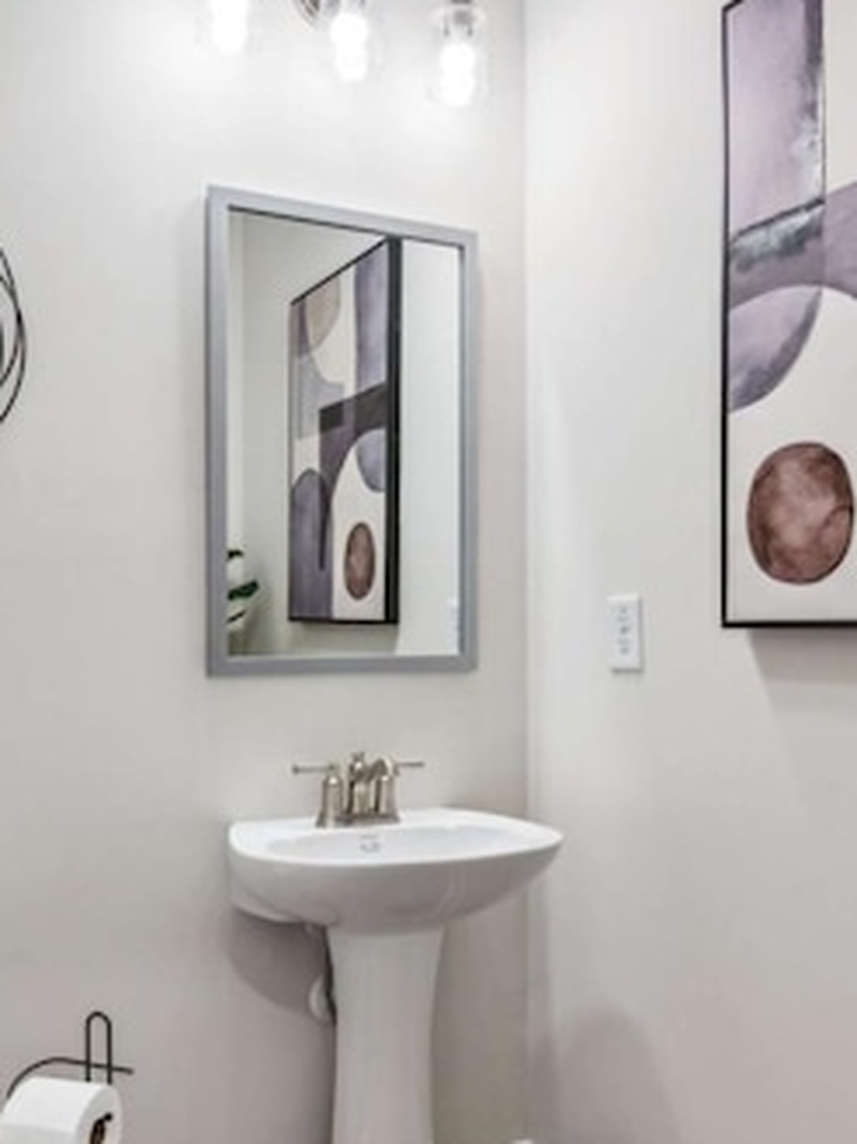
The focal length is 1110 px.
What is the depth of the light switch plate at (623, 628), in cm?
188.2
